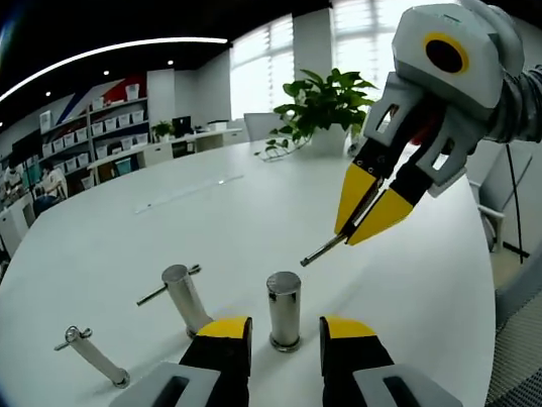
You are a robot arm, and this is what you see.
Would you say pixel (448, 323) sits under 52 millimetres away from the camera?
Nope
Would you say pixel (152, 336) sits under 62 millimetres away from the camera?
Nope
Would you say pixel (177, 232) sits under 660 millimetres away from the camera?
Yep
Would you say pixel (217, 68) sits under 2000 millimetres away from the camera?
Nope
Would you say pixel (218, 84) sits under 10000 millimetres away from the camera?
Yep
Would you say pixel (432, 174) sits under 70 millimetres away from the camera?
Nope
